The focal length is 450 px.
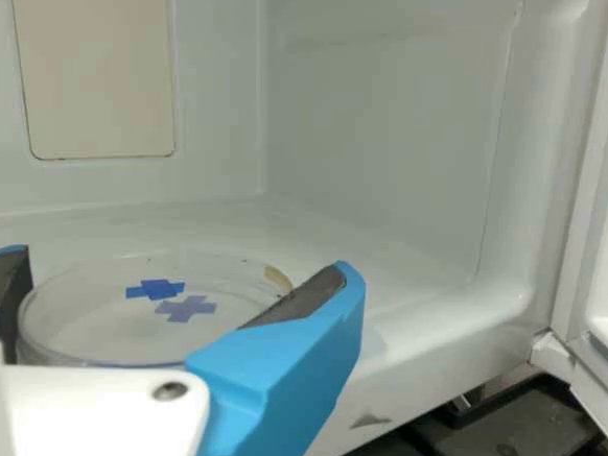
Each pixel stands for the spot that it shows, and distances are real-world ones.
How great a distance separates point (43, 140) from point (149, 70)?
0.306 feet

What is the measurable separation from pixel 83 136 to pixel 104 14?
8.9 centimetres

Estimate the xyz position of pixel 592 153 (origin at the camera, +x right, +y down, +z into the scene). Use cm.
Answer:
(12.2, -3.1, 19.0)

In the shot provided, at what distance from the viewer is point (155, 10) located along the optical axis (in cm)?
35.2

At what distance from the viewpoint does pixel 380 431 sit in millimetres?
186

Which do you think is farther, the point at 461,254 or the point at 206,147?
the point at 206,147

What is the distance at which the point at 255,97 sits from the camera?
411mm

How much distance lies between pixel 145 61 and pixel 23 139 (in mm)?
104

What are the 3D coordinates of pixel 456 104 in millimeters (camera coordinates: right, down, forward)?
(81, -66, 242)

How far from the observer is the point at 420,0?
0.25 meters

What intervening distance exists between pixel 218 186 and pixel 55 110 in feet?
0.45

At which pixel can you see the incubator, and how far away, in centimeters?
[388,142], 28.7 centimeters

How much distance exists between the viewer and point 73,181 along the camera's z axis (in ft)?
1.15

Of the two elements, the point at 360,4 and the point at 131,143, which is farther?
the point at 131,143

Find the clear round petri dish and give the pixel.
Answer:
(104,326)

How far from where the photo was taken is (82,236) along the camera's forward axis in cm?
31.3

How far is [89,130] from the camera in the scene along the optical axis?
34.8 cm

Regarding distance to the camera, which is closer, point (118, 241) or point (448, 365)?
point (448, 365)

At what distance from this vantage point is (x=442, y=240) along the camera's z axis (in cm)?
25.9
